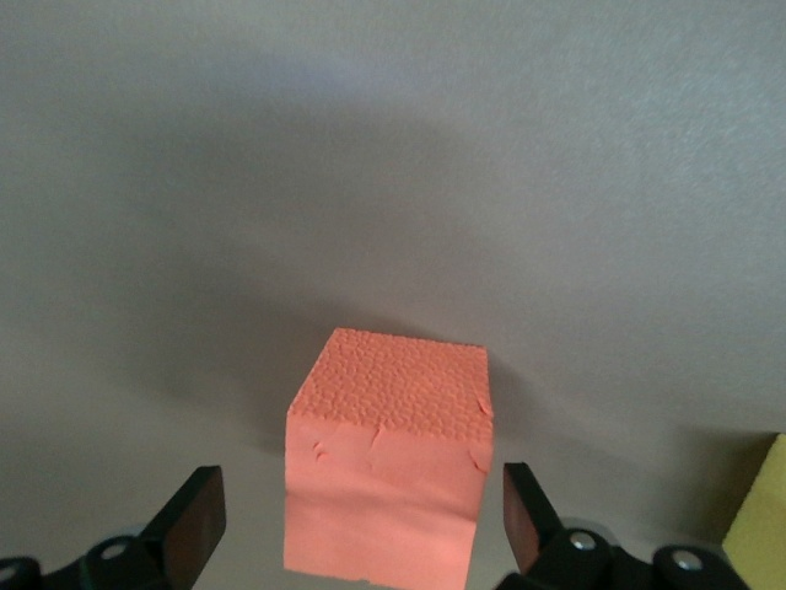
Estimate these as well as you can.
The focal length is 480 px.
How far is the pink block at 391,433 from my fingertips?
4.5cm from the fingertips.

